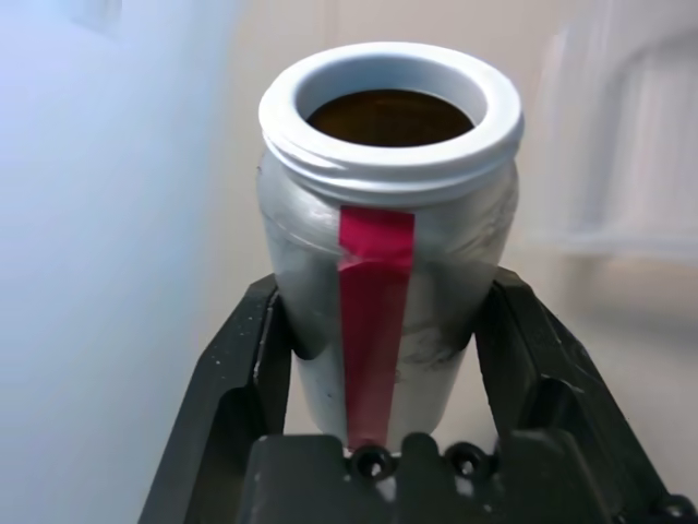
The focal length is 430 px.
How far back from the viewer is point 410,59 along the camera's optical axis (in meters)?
0.087

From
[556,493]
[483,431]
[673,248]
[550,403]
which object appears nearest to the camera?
[556,493]

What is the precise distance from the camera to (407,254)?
74mm

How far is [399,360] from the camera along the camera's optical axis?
9.5cm

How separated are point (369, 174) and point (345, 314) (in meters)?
0.031

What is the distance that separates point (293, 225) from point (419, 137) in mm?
37

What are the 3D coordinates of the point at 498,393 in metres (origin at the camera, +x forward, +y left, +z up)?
(0.094, -0.033, -0.028)

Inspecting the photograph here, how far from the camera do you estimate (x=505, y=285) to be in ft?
0.328

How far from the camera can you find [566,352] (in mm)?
81

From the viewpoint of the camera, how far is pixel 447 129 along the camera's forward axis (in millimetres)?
91

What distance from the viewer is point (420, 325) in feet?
0.286

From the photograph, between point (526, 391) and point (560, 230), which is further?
point (560, 230)

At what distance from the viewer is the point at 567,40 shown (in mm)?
217

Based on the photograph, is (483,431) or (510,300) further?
(483,431)

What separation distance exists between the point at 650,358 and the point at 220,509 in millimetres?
166

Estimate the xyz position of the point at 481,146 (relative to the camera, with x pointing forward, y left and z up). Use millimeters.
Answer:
(67, -21, 18)

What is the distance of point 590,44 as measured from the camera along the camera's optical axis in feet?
0.672

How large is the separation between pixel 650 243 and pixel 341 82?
0.148 m

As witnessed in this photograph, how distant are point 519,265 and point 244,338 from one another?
0.562 ft

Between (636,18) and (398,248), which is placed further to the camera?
(636,18)

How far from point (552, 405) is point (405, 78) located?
2.77 inches

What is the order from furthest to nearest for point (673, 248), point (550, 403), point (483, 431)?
point (483, 431) → point (673, 248) → point (550, 403)

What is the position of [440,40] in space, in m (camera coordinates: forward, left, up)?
(0.292, -0.061, 0.152)
